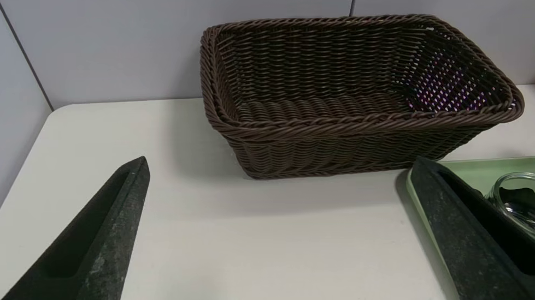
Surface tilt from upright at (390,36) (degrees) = 1
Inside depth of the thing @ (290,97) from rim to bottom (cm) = 9.4
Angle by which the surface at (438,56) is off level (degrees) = 79
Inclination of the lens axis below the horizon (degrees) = 43
